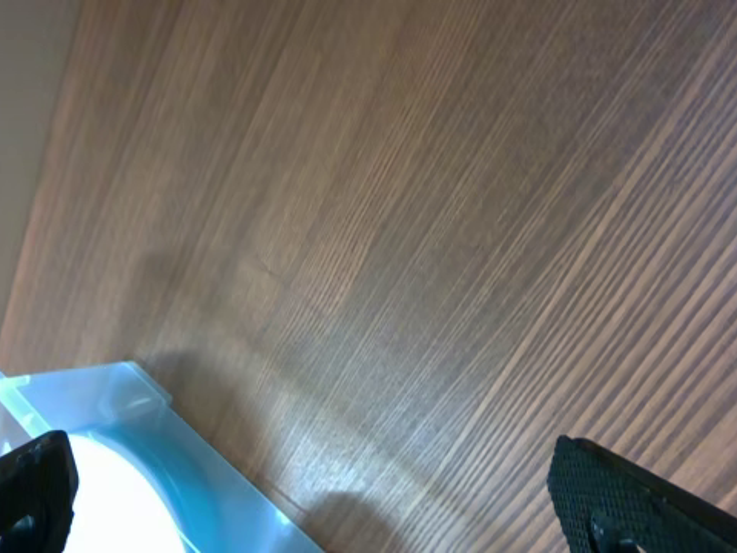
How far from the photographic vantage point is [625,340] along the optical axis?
0.303 metres

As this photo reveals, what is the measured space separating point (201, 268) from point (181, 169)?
0.089m

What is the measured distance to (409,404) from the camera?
359 millimetres

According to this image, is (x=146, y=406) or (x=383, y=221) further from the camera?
(x=146, y=406)

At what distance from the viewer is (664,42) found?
28.4cm

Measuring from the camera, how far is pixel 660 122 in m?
0.288

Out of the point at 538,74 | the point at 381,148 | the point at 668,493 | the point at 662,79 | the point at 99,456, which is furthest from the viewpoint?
the point at 99,456

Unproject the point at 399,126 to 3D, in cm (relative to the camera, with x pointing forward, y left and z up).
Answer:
(34.7, -2.1, 10.3)

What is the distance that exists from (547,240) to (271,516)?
0.985 ft

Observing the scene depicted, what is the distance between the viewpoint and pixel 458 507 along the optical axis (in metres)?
0.350

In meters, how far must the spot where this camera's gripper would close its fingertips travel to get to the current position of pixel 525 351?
0.254

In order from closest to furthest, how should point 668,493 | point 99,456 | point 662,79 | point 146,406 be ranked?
point 668,493 < point 662,79 < point 99,456 < point 146,406

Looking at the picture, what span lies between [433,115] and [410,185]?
0.048 metres

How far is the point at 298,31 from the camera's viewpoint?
1.223 feet

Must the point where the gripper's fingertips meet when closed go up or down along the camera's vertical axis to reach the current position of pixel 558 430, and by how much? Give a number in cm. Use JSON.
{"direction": "down", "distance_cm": 6.2}

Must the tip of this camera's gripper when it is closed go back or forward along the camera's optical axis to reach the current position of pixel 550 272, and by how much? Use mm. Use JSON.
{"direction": "forward", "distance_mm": 221}

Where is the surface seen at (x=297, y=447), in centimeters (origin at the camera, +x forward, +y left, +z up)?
(40.1, 5.9, -13.9)

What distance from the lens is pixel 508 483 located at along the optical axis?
1.099 ft

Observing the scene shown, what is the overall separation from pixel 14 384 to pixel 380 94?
352mm

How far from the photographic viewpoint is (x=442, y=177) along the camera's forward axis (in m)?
0.338

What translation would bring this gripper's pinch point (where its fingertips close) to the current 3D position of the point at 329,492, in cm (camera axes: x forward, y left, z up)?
(29.6, 2.3, -13.6)

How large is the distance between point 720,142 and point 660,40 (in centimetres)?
6.4

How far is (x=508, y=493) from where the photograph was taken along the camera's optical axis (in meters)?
0.336

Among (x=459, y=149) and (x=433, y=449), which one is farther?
(x=433, y=449)

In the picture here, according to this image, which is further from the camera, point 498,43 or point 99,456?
point 99,456

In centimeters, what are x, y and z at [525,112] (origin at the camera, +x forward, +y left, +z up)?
(31.5, -9.6, 10.1)

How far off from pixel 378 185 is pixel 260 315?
0.477ft
